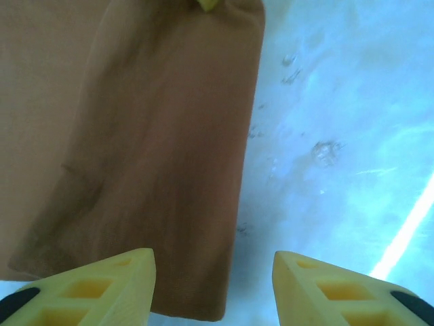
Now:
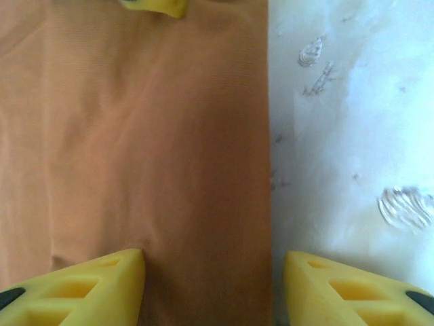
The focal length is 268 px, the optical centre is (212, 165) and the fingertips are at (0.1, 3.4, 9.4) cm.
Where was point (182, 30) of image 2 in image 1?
[207, 21]
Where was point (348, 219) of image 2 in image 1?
[293, 160]
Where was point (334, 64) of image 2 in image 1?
[302, 69]
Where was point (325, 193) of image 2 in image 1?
[283, 143]
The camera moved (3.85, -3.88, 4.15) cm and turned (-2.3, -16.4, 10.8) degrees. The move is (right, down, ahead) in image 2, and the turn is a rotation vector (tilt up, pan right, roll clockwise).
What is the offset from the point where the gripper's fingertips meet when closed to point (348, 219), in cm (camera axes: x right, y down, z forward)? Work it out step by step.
In image 1: (293, 160)
Lens distortion: small
Without the rotation = (293, 160) rotated by (2.3, 16.4, -10.8) degrees = (383, 122)
Shift in y = 122 − 219 = -97 px
Pixels from centre = 122 − 165 = -43 px
Depth = (focal length × move down − pixels from centre × move ahead) / shift = (268 × (-3.88) − (-43) × 4.15) / (-97) = (-1039.84 − (-178.45)) / (-97) = -861.39 / (-97) = 8.9 cm
Right of the camera = (x − centre x) × depth / focal length = (348 − 212) × 8.9 / 268 = 4.5 cm
Down from the camera = (y − centre y) × depth / focal length = (219 − 165) × 8.9 / 268 = 1.8 cm
From the fingertips = (right, down, depth) − fingertips = (4.5, 1.8, 8.9) − (0.1, 3.4, 9.4) = (4.4, -1.6, -0.5) cm
If I closed now, would that point be between the fingertips? maybe
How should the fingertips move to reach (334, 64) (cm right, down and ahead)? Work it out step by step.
In image 1: (302, 69)
Lens distortion: small
Without the rotation = (302, 69) rotated by (2.3, 16.4, -10.8) degrees = (376, 16)
Shift in y = 16 − 64 = -48 px
Pixels from centre = 16 − 165 = -149 px
Depth = (focal length × move down − pixels from centre × move ahead) / shift = (268 × (-3.88) − (-149) × 4.15) / (-48) = (-1039.84 − (-618.35)) / (-48) = -421.49 / (-48) = 8.8 cm
Right of the camera = (x − centre x) × depth / focal length = (334 − 212) × 8.8 / 268 = 4.0 cm
Down from the camera = (y − centre y) × depth / focal length = (64 − 165) × 8.8 / 268 = -3.3 cm
From the fingertips = (right, down, depth) − fingertips = (4.0, -3.3, 8.8) − (0.1, 3.4, 9.4) = (3.9, -6.7, -0.6) cm
If I closed now, would that point be between the fingertips? no
